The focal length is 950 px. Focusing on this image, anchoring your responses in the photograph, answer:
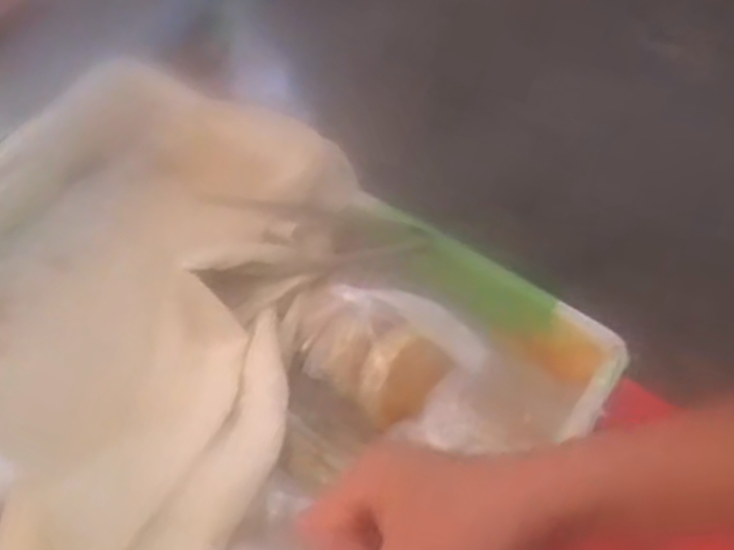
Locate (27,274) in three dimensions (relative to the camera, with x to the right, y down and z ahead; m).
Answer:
(-0.348, -0.002, 0.968)

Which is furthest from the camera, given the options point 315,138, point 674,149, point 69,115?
point 674,149

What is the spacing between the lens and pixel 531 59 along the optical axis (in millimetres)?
2132

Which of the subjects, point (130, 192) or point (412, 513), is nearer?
point (412, 513)

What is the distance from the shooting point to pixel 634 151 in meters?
2.173

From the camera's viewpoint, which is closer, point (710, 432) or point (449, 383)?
point (710, 432)

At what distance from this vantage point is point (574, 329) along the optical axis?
815 millimetres

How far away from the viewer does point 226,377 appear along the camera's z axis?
33.93 inches

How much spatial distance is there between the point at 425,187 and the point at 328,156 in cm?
122.6

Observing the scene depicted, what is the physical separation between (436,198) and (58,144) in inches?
47.49

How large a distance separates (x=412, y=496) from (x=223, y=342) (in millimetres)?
417

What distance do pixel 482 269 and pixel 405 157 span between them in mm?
1269

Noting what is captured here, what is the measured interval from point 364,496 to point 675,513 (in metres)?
0.150

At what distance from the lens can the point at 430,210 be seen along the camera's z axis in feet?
6.883

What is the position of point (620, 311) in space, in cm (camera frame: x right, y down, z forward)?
(60.6, 8.1, 235.2)

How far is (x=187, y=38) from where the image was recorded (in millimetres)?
2028

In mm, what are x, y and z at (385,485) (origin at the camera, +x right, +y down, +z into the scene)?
(9, 104, 497)

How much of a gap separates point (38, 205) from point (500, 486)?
67.9 cm

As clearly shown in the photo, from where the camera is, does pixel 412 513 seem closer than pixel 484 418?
Yes

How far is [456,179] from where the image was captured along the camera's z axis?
82.54 inches

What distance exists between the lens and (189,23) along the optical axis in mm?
2009

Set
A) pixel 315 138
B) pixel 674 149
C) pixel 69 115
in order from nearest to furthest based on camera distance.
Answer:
pixel 315 138 → pixel 69 115 → pixel 674 149

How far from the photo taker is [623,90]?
214.6 cm
